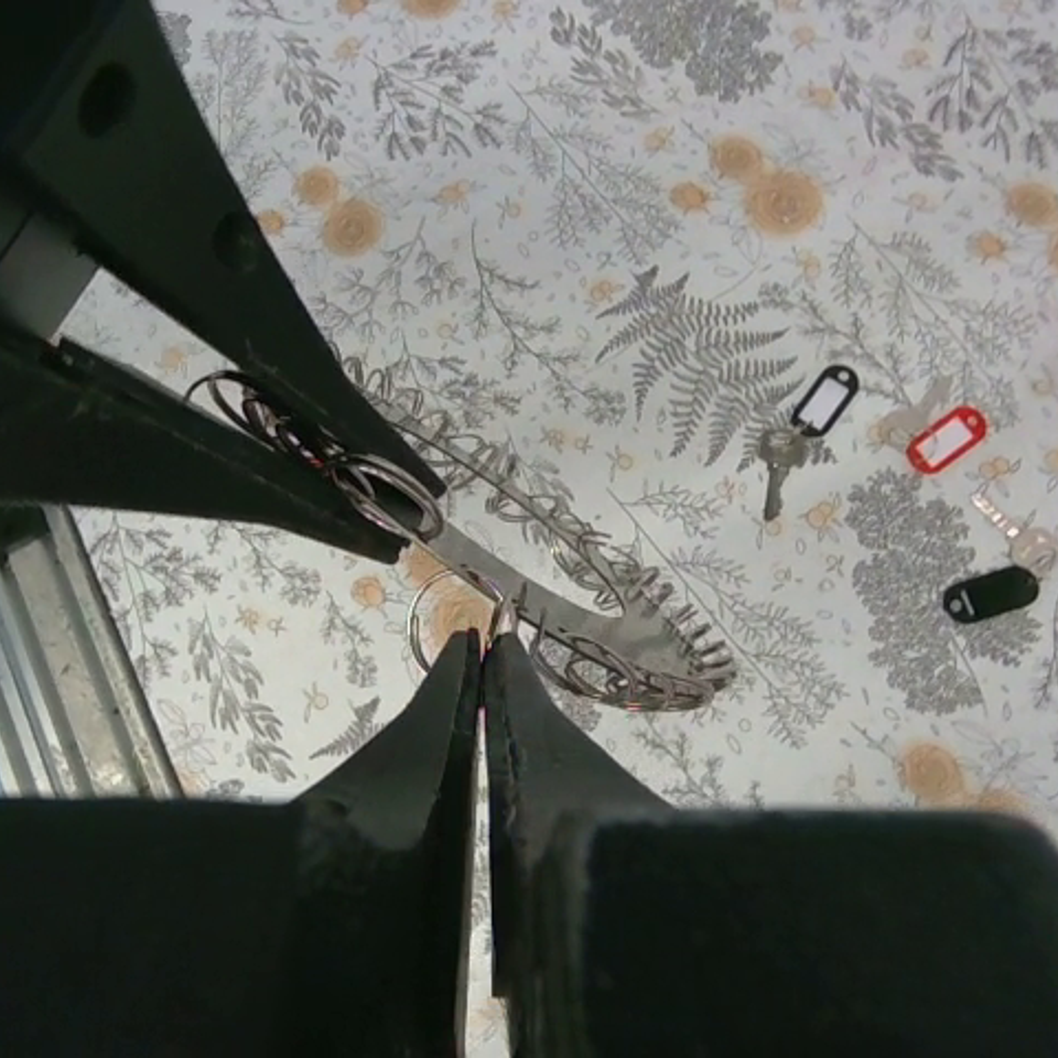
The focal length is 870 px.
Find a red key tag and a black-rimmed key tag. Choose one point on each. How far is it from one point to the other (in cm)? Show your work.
Red key tag: at (959, 428), depth ≈ 46.9 cm
Black-rimmed key tag: at (1008, 589), depth ≈ 44.6 cm
Gap in the image plane ≈ 8.8 cm
Depth gap = 46.9 - 44.6 = 2.3 cm
Distance = sqrt(gap in the image plane^2 + depth gap^2) = sqrt(8.8^2 + 2.3^2) = 9.1 cm
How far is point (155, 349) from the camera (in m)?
0.539
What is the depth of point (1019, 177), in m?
0.502
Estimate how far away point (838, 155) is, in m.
0.518
